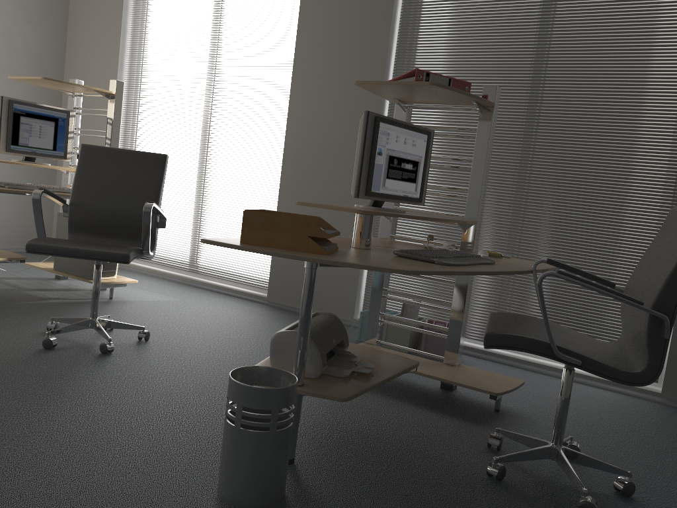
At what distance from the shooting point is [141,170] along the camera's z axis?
3.33 metres

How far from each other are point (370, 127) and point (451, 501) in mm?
1507

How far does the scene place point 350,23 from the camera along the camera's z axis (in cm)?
425

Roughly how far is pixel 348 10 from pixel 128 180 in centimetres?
207

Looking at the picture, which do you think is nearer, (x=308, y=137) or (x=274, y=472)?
(x=274, y=472)

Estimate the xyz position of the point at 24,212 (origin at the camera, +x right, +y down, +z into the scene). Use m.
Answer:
(-3.09, -0.41, 5.76)

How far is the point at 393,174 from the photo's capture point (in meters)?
2.68

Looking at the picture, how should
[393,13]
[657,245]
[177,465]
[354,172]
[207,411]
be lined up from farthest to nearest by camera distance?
[393,13] → [354,172] → [207,411] → [657,245] → [177,465]

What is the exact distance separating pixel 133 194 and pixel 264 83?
2.00m

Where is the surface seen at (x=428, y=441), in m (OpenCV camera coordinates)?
(0.36, 0.76, 2.36)

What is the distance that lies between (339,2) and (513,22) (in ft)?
4.24

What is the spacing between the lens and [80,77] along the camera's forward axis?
5.77m

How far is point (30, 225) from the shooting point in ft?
19.2

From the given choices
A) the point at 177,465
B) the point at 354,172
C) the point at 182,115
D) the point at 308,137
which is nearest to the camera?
the point at 177,465

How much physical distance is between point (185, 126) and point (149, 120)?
47 cm

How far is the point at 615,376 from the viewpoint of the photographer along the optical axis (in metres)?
1.88

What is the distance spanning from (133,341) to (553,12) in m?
3.17

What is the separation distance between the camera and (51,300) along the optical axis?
393 centimetres

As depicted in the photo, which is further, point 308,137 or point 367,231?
point 308,137

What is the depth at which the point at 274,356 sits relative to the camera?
2093 mm

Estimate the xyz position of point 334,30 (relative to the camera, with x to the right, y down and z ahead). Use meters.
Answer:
(-0.03, -1.64, 4.32)

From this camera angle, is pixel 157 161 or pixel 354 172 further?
pixel 157 161

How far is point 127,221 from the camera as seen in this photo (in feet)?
10.8
